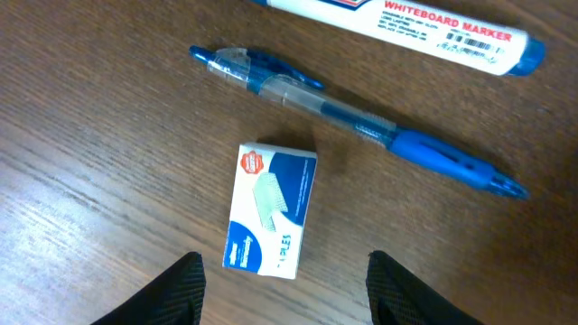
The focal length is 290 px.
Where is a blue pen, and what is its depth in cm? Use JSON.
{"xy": [246, 67], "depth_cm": 11.7}
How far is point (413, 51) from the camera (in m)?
0.120
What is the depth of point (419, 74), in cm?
12.1
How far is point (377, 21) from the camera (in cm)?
10.7
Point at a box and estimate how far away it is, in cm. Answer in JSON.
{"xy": [275, 168], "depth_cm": 11.4}
